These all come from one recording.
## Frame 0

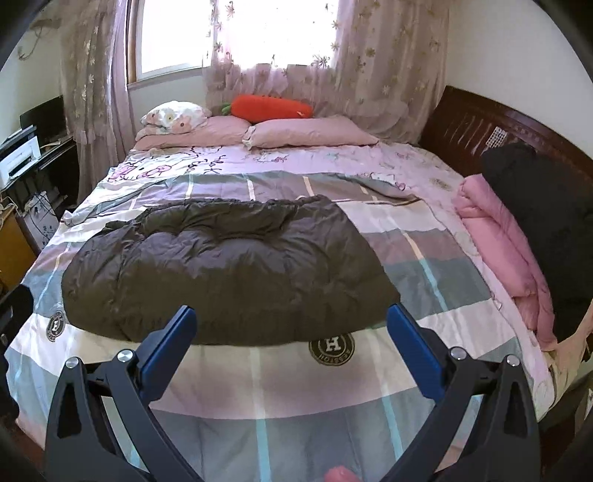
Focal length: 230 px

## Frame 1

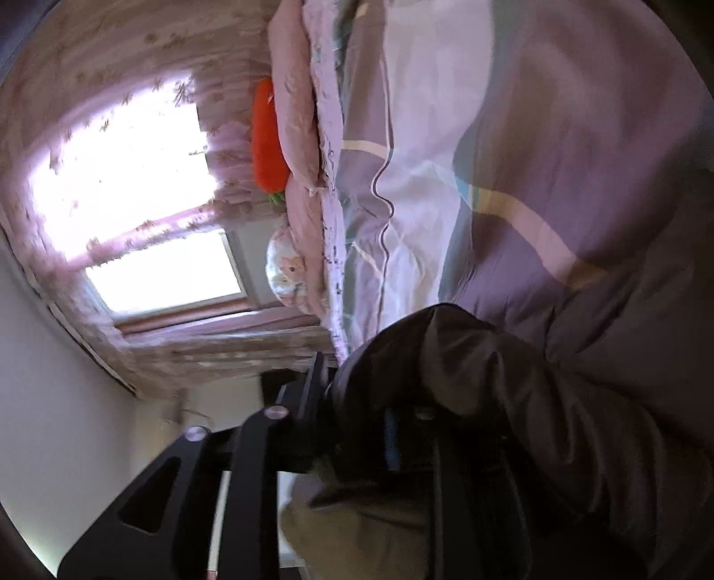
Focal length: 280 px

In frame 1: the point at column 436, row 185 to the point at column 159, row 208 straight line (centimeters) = 147.1
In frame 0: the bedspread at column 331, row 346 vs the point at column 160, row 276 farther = bedspread at column 331, row 346
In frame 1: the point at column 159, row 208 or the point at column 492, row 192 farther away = point at column 159, row 208
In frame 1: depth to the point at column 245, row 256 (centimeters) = 155.1
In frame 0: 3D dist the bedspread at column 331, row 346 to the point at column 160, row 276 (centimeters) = 30.8
